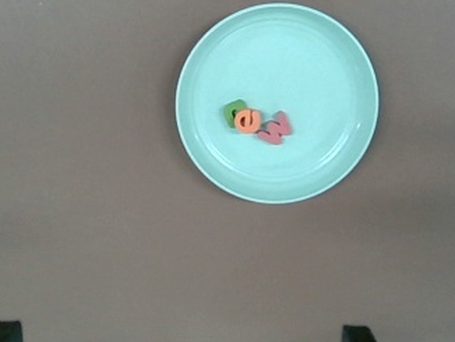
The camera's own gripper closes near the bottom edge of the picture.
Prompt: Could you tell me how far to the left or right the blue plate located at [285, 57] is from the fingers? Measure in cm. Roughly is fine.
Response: right by 8cm

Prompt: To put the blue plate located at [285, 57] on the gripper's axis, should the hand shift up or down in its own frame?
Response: up

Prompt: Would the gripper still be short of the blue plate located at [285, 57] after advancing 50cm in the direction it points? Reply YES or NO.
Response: NO

